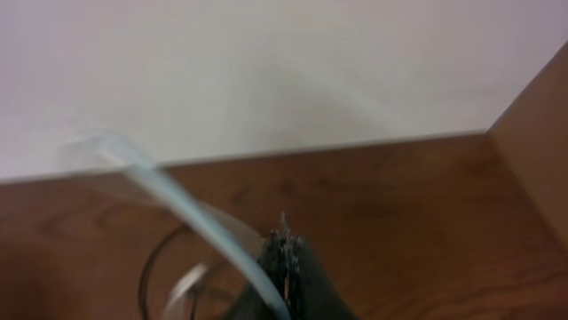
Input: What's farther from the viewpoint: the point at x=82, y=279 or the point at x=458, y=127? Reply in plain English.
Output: The point at x=458, y=127, it's more distant.
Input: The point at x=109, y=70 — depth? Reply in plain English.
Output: Somewhere near 384 millimetres.
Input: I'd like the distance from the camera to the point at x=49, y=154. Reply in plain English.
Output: About 496 millimetres from the camera.
